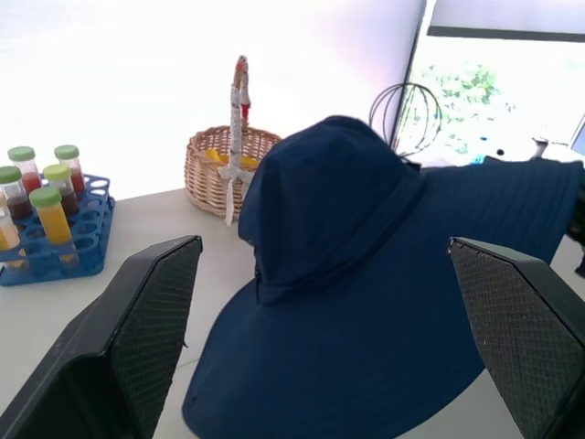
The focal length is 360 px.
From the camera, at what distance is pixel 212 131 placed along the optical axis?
2.384 ft

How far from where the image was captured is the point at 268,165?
0.276 meters

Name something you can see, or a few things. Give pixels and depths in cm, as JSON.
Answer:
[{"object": "capped tubes", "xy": [46, 207], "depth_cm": 47.6}, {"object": "blue rack", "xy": [63, 251], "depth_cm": 49.0}]

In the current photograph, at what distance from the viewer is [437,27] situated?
3.204 ft

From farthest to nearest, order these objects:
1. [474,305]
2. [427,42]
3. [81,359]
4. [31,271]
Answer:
[427,42], [31,271], [474,305], [81,359]

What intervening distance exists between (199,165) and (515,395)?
0.589m

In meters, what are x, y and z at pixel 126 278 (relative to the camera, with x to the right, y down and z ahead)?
(-0.034, 0.012, 0.073)

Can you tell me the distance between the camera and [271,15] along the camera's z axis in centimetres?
77.7

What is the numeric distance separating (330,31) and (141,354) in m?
0.941

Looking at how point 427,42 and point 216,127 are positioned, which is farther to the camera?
point 427,42

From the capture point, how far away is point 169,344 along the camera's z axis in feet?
0.262

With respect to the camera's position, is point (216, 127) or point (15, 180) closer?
point (15, 180)

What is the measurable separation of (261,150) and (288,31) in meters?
0.309

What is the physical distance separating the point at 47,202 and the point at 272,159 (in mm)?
368

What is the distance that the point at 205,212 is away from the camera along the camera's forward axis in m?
0.655

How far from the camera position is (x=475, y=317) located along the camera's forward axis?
0.303 feet

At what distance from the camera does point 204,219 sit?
0.635 meters

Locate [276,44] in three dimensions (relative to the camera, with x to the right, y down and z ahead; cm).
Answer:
(-3.5, -40.4, 82.4)
